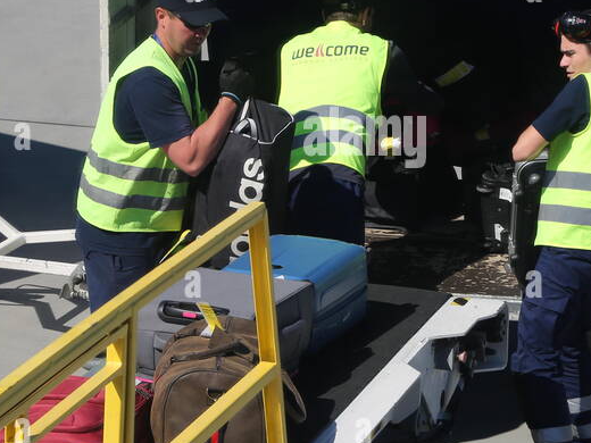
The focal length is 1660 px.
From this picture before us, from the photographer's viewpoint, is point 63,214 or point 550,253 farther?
point 63,214

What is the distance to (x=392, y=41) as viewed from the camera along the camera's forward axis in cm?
824

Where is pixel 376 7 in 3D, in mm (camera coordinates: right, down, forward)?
(434, -1145, 8861)

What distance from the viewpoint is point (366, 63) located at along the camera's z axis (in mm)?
7333

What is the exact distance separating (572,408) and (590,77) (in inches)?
54.5

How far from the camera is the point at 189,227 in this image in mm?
7728

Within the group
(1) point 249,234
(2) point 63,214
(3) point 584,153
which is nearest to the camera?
(1) point 249,234

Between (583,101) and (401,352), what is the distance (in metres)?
1.23

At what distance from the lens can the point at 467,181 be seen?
8.47m

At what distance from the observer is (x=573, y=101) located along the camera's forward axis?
653 centimetres

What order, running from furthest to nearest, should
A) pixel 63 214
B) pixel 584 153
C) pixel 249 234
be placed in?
pixel 63 214 > pixel 584 153 > pixel 249 234

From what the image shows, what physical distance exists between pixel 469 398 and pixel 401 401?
6.25 feet

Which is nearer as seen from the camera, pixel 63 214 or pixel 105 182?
pixel 105 182

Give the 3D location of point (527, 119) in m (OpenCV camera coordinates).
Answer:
(1.22, -0.53, 8.68)

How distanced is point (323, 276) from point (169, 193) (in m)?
0.83

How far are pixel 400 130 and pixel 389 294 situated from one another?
1.44 metres

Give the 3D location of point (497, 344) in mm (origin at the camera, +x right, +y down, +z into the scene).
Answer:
(857, 524, 7044)

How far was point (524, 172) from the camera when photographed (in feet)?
22.5

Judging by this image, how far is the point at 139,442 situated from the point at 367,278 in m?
2.16

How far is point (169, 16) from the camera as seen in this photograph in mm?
6739

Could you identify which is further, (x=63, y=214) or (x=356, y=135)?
(x=63, y=214)

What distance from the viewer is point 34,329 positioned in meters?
8.64

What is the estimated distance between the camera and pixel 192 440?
4.50 m
